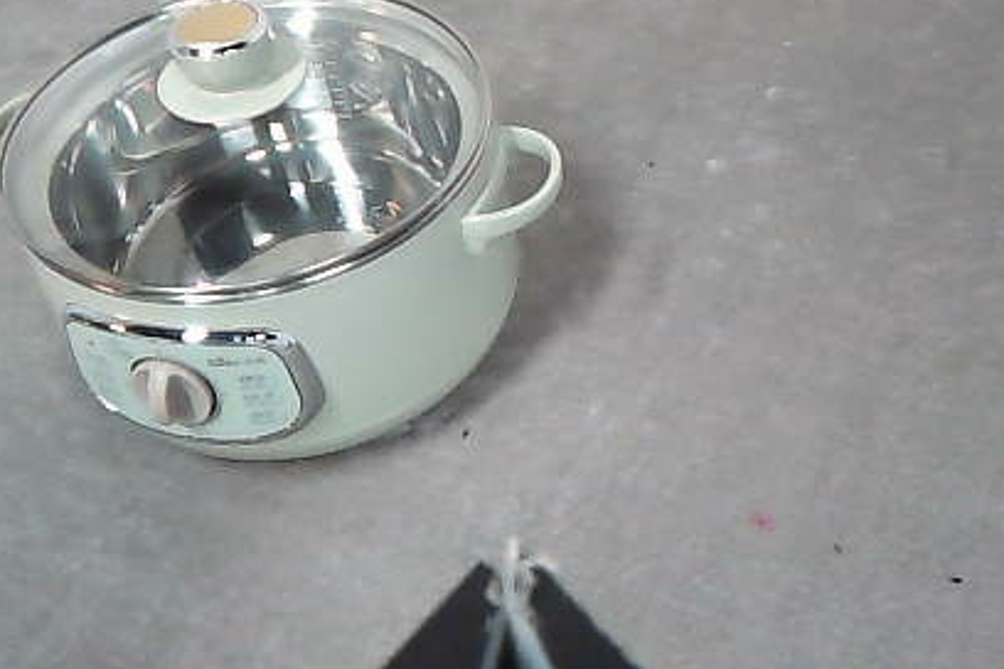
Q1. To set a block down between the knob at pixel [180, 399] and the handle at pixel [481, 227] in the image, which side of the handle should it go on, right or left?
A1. left

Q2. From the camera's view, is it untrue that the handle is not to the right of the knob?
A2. yes

